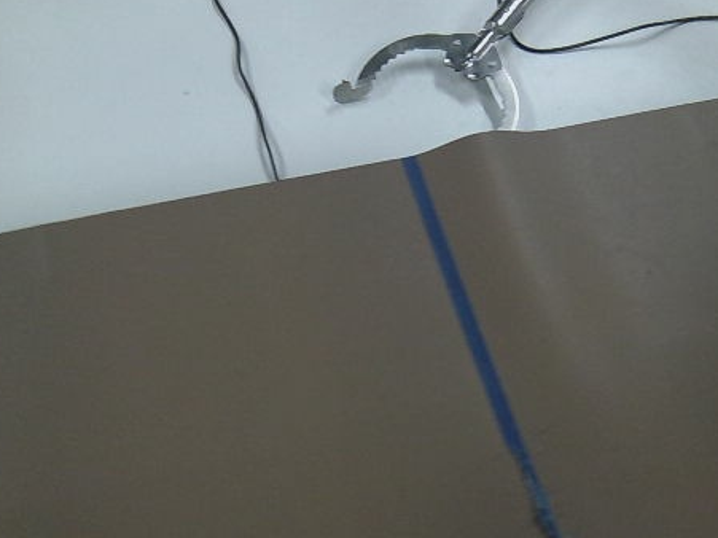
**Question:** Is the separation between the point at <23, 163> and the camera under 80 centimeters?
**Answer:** Yep.

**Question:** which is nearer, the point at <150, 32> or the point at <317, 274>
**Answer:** That would be the point at <317, 274>.

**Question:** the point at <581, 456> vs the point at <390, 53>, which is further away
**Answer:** I think the point at <390, 53>.

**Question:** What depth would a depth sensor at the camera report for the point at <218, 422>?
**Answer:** About 40.1 centimeters.

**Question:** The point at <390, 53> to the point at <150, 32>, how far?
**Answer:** Just about 21.1 centimeters.

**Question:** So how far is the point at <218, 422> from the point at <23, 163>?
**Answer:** They're about 31.7 centimeters apart.

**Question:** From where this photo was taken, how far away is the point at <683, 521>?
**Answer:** 38.2 centimeters.

